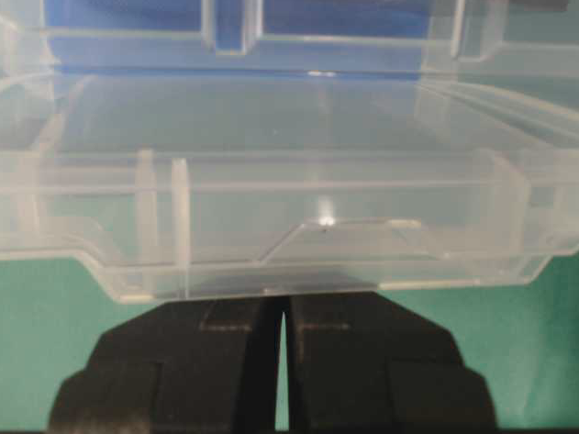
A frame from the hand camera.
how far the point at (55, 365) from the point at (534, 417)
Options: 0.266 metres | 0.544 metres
0.266 metres
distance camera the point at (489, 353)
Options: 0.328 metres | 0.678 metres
0.328 metres
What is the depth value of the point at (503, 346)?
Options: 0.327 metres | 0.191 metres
0.327 metres
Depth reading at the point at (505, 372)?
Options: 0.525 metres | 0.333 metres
0.333 metres
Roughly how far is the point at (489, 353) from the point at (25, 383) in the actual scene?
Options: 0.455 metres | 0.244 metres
0.244 metres
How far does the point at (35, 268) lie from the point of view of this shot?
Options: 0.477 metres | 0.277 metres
0.277 metres
